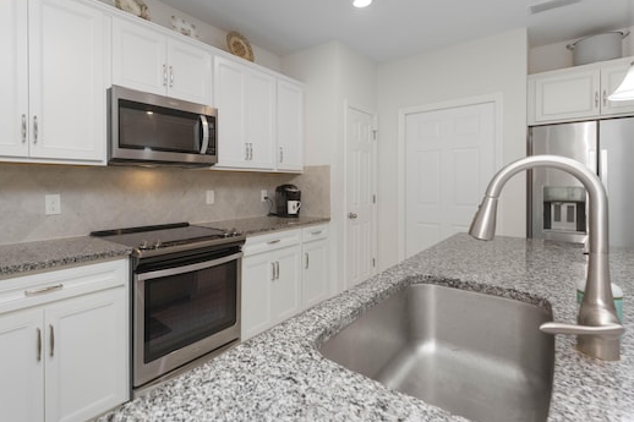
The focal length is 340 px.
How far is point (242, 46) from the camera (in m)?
3.047
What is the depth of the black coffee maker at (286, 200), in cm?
334.6
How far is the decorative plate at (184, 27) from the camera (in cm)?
260.6
